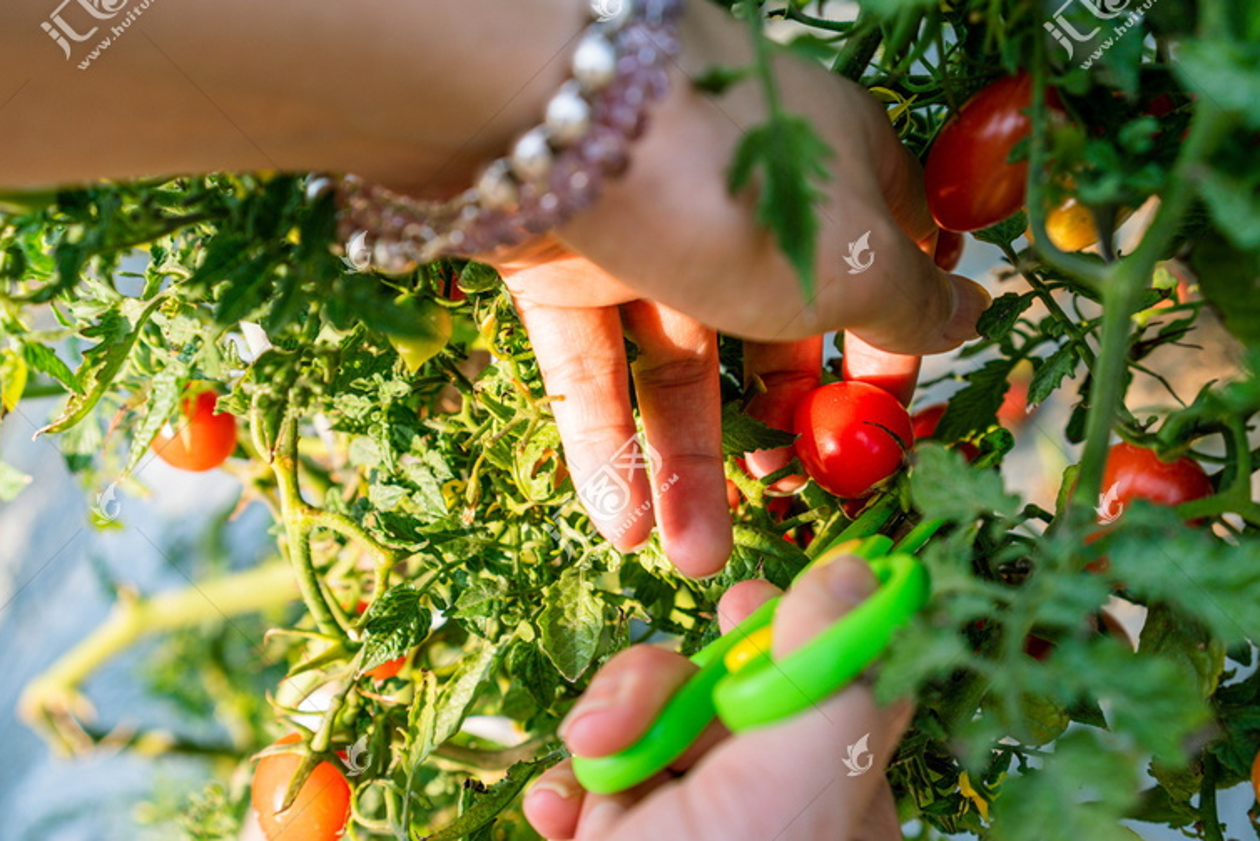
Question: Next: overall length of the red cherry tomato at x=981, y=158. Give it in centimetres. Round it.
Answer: The estimated length of the red cherry tomato at x=981, y=158 is 4 centimeters.

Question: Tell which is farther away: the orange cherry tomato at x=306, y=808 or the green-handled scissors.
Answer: Of the orange cherry tomato at x=306, y=808 and the green-handled scissors, the one sitting further away is the orange cherry tomato.

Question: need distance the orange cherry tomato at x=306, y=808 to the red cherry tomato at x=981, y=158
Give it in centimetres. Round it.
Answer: As the crow flies, the orange cherry tomato at x=306, y=808 to the red cherry tomato at x=981, y=158 is 24 centimeters.

